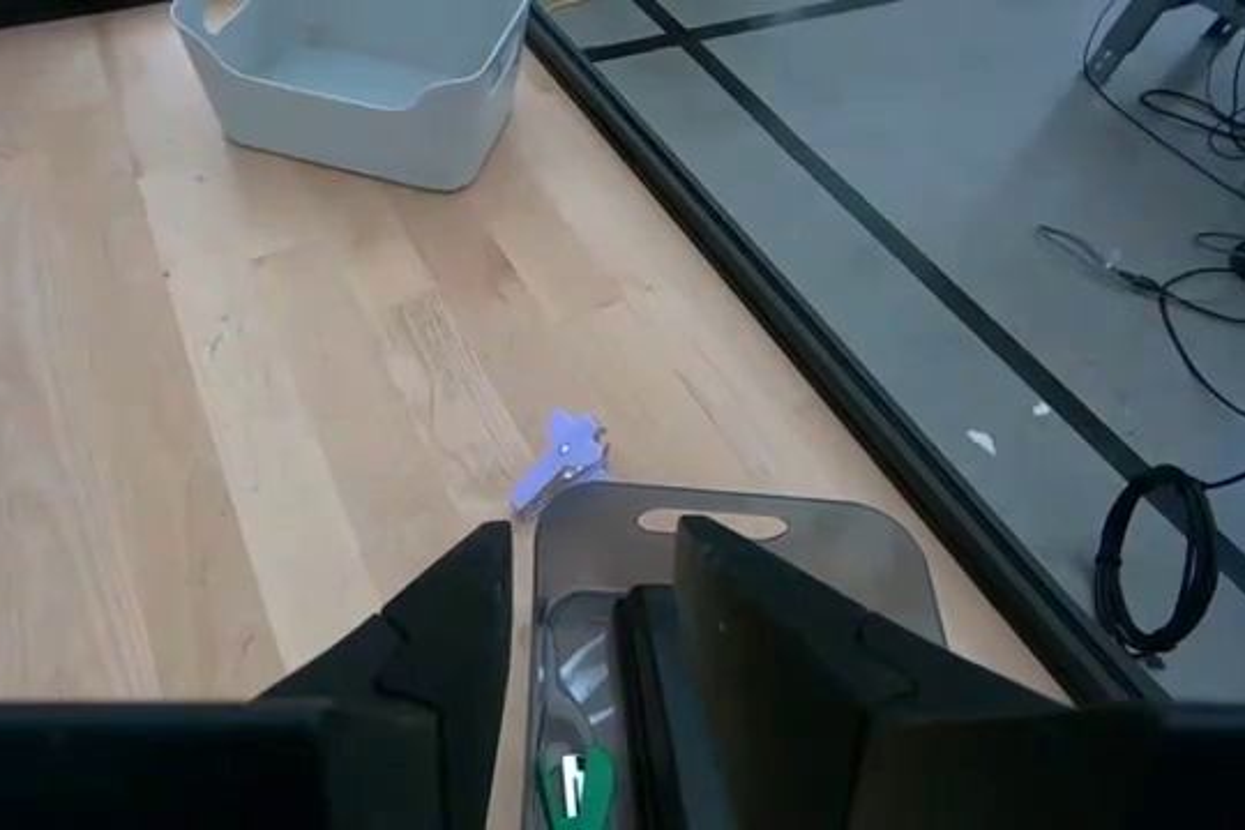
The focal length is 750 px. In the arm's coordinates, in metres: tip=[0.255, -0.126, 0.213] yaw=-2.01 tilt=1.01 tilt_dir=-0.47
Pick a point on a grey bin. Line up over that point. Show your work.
Grey bin: at (349, 107)
Spot straight below the gripper: (522, 816)
Offset right in the image ~ -0.105 m
Offset up in the image ~ 0.357 m
Image right, in the arm's axes = (cos(yaw), sin(yaw)) = (cos(-2.01), sin(-2.01)) = (-0.425, -0.905)
Image up, in the arm's axes = (-sin(yaw), cos(yaw)) = (0.905, -0.425)
Move = offset right * image right + offset up * image up = -0.105 * (-0.425, -0.905) + 0.357 * (0.905, -0.425) = (0.368, -0.057) m
Goal = tip + move = (0.255, -0.126) + (0.368, -0.057) = (0.623, -0.183) m
Distance to move = sqrt(0.368**2 + (-0.057)**2) = 0.372 m
Lined up already (within 0.02 m)? 0.372 >= 0.02, so no
